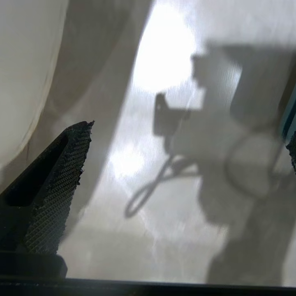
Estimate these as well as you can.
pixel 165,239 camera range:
14 inches
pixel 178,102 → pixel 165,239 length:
7 inches
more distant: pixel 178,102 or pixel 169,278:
pixel 169,278
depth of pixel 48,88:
12 inches
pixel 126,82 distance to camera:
12 inches
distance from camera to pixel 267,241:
13 inches
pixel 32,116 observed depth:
12 inches
